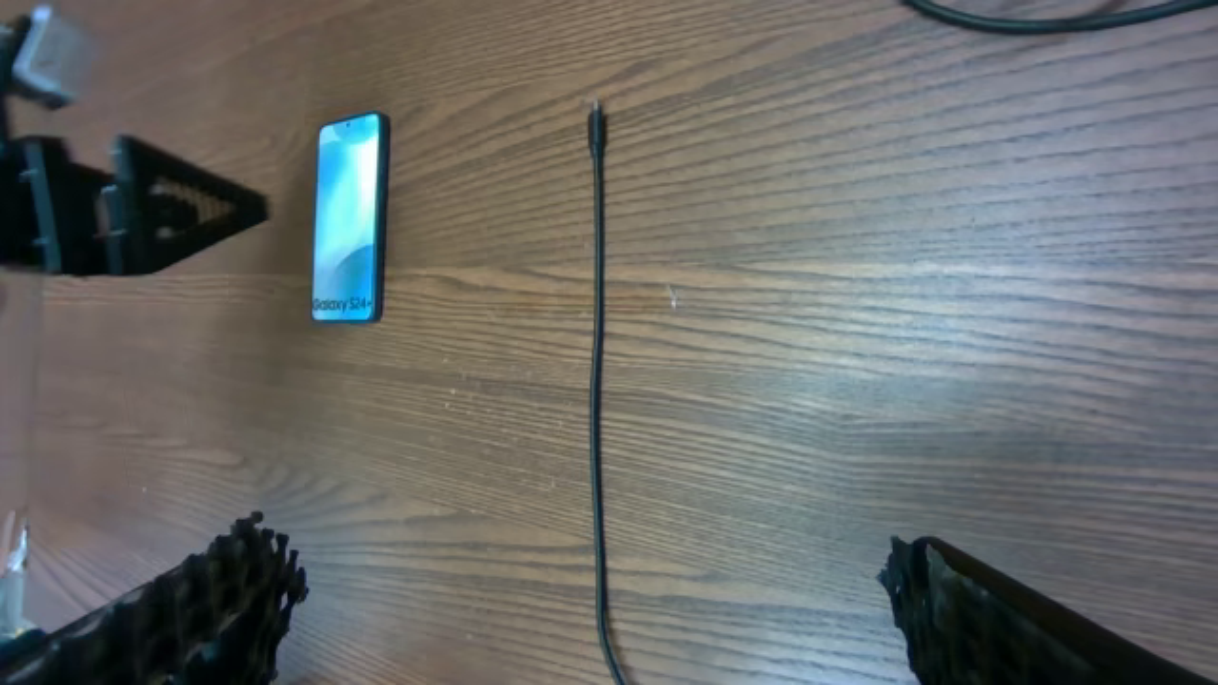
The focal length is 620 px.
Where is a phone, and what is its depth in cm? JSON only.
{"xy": [353, 139], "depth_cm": 47.0}
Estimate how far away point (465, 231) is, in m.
0.422
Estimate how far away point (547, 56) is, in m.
0.393
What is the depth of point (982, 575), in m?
0.078
